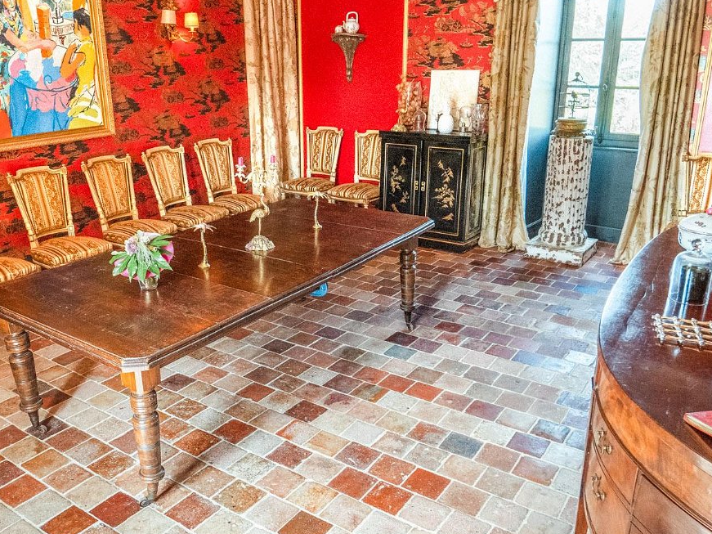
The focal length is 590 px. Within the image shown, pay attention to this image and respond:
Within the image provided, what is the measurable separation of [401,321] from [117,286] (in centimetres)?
230

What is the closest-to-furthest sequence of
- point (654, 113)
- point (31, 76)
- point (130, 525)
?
point (130, 525)
point (31, 76)
point (654, 113)

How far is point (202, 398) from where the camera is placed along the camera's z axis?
357 centimetres

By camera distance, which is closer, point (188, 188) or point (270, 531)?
point (270, 531)

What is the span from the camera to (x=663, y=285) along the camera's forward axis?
2.71 metres

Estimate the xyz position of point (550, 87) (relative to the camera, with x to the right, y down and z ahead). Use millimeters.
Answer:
(1971, -1895, 6423)

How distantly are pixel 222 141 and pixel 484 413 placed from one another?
4134mm

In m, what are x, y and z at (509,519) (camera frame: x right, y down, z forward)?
(0.63, 1.08, 2.82)

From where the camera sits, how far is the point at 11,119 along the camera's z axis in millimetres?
4358

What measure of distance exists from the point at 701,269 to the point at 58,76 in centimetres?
465

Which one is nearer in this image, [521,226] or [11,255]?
[11,255]

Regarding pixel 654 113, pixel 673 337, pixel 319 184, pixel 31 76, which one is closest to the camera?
pixel 673 337

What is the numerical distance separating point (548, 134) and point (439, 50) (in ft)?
4.88

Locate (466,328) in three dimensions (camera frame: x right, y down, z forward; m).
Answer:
(0.77, 0.43, 4.61)

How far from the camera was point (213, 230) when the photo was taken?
4.15 meters

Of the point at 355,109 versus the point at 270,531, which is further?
the point at 355,109

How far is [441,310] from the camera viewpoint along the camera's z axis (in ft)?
16.1

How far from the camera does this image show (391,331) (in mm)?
4520

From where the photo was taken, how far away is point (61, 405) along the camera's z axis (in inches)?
133

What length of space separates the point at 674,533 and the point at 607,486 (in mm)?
308

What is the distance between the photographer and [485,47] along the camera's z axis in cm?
615

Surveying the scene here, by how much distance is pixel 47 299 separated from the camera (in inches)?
113

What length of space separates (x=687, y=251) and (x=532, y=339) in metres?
2.00
